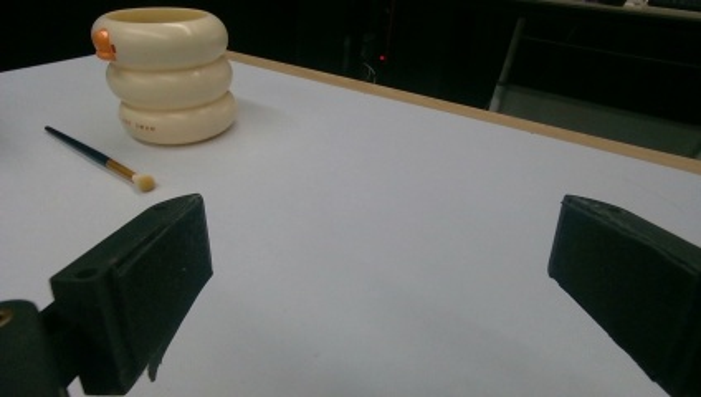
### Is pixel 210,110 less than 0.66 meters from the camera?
yes

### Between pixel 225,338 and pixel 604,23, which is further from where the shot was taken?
pixel 604,23

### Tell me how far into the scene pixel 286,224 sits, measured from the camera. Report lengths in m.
0.238

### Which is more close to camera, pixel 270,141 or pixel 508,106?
pixel 270,141

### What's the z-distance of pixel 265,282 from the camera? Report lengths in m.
0.197

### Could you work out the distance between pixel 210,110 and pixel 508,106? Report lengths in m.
1.556

